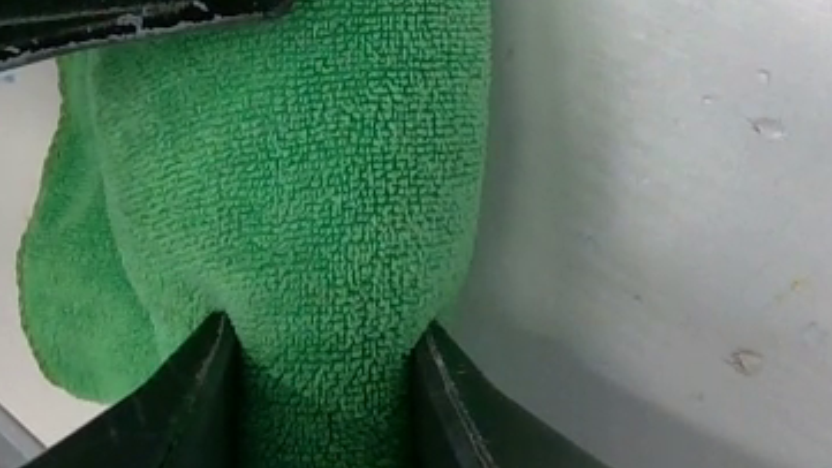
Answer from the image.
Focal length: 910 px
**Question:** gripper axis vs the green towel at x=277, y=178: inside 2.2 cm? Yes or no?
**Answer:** no

